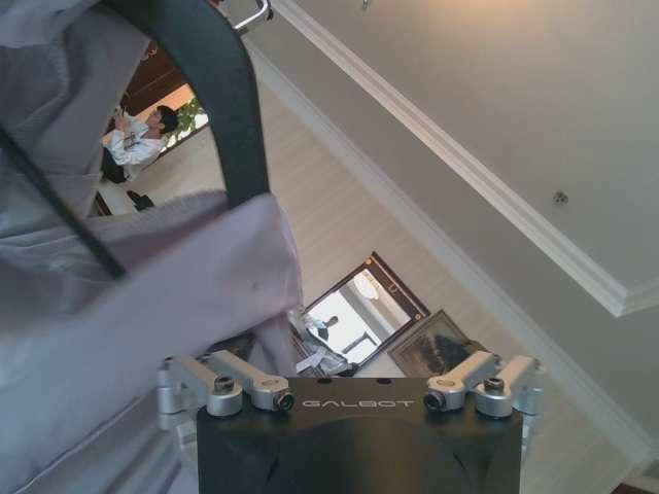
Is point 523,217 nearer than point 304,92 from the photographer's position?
Yes

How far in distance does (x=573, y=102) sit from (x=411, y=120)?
51.00 inches

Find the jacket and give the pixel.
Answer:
(135, 298)

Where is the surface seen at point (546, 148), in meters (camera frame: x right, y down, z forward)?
(1.241, -0.568, 2.237)

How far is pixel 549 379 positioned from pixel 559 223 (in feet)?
4.83

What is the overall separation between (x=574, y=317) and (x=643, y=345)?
0.47 metres

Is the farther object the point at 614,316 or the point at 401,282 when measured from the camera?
the point at 401,282

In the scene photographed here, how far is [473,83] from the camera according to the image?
7.785ft

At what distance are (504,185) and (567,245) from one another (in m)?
0.56

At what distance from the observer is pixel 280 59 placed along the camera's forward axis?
4315 millimetres

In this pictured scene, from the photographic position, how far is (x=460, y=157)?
114.38 inches

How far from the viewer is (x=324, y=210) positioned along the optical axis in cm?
402.4

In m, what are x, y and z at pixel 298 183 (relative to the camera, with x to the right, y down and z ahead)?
(-0.273, -0.683, 4.159)

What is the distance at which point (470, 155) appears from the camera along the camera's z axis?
285.9cm

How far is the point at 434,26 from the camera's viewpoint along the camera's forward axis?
233.4 cm

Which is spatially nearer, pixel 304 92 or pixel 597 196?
pixel 597 196

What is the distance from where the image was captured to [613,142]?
186.7cm

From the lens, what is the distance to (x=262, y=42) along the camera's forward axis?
4462 millimetres
